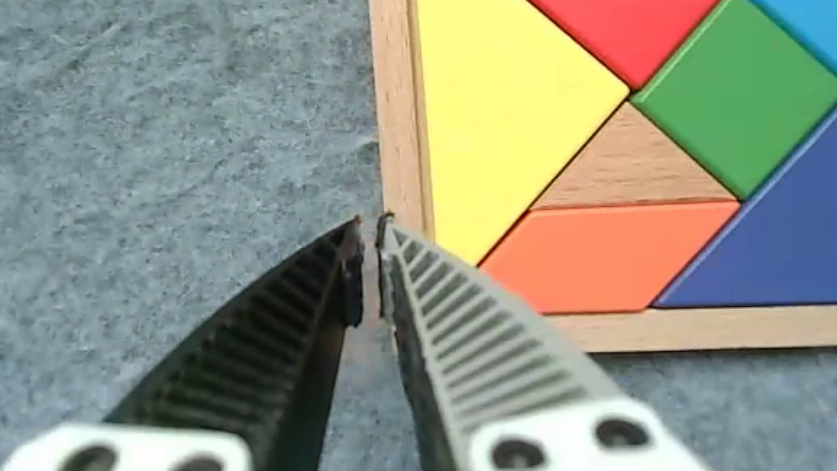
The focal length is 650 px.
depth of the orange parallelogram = 15.5cm
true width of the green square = 3.4cm
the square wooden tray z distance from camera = 16.0cm
